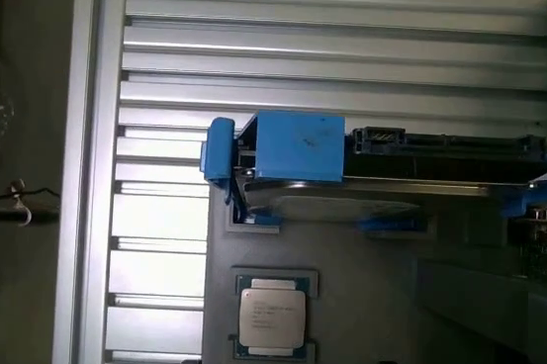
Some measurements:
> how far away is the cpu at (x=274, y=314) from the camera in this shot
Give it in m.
The depth is 0.243 meters.
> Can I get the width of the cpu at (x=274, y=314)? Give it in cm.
About 4.2 centimeters.
